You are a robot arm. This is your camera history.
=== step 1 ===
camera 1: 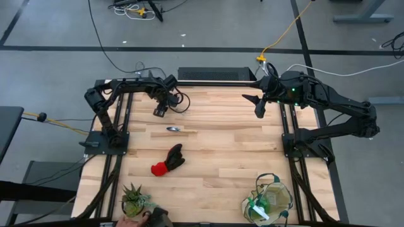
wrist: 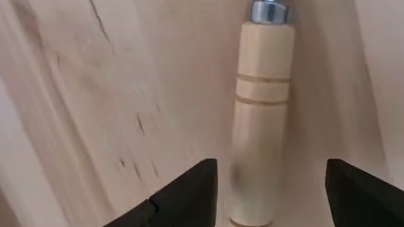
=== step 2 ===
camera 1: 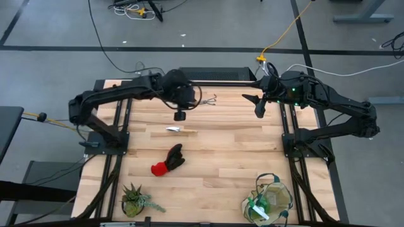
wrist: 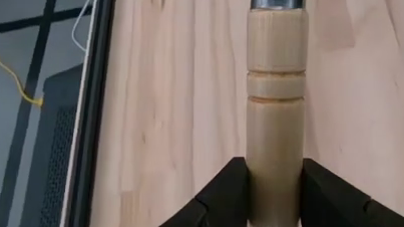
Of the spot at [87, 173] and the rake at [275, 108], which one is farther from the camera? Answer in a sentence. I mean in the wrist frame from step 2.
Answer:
It's the spot at [87, 173].
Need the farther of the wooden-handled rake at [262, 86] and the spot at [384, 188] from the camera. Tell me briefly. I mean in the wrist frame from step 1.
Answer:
Probably the wooden-handled rake at [262, 86].
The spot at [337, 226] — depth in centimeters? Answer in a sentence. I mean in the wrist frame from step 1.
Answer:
I'd estimate 9.1 cm.
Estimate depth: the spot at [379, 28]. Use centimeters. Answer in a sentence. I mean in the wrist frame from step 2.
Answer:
I'd estimate 37.4 cm.
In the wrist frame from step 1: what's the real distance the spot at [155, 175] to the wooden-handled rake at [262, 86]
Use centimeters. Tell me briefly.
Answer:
roughly 6.1 cm
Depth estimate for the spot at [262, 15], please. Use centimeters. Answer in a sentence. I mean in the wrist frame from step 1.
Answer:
The spot at [262, 15] sits about 9.5 cm away.
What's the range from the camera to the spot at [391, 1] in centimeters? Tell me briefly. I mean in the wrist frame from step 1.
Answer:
Looks like 9.5 cm.
